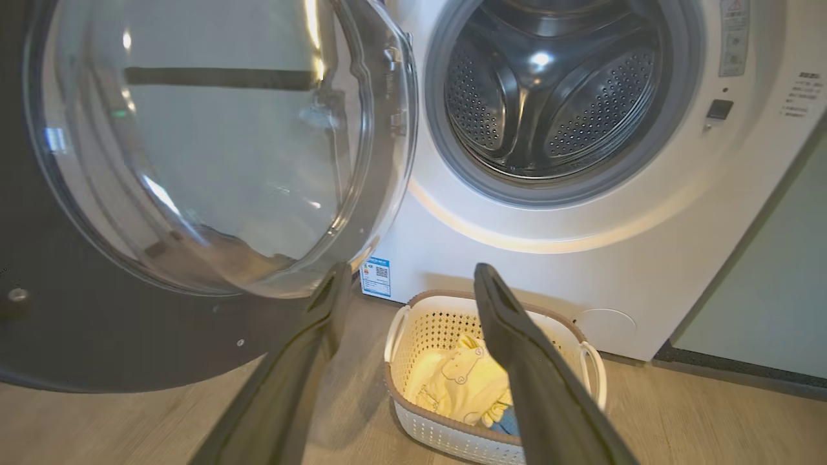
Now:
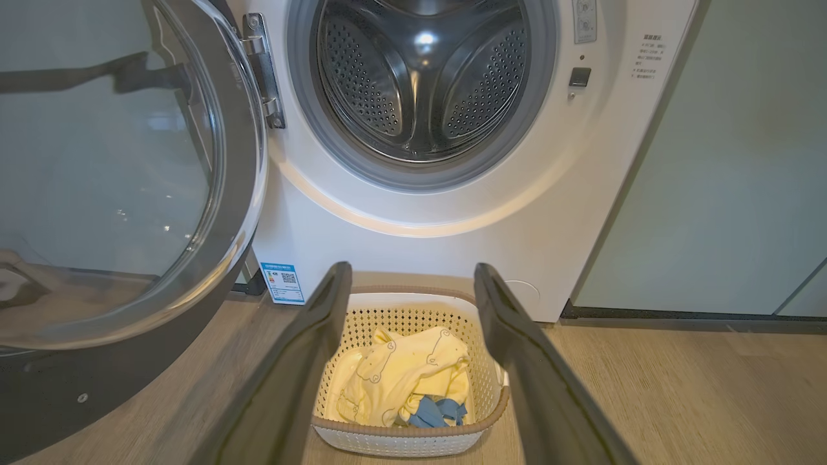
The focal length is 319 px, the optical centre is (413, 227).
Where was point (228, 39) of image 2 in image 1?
[405, 57]
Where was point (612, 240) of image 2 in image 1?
[731, 283]
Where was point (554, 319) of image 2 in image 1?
[646, 358]
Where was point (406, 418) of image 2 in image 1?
[488, 424]
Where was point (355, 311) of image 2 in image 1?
[442, 313]
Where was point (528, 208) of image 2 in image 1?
[640, 237]
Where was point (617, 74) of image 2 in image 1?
[764, 110]
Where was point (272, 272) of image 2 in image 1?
[369, 264]
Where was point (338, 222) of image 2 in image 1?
[440, 226]
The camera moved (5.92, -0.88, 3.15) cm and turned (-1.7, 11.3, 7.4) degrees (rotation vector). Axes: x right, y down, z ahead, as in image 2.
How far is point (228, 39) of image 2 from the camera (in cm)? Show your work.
In image 1: (405, 57)
Lens distortion: small
With the camera's turn undone = (405, 57) rotated by (1.7, -11.3, -7.4) degrees = (316, 46)
Disparity in x = 316 − 228 = 88 px
Pixels from centre = 316 − 413 = -97 px
Depth = (focal length × move right − pixels from centre × move ahead) / disparity = (319 × 5.92 − (-97) × 3.15) / 88 = (1888.48 − (-305.55)) / 88 = 2194.03 / 88 = 24.9 cm
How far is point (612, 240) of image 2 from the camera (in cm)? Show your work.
In image 1: (731, 283)
Lens distortion: too large to triangulate
Estimated depth ≈ 50.0 cm
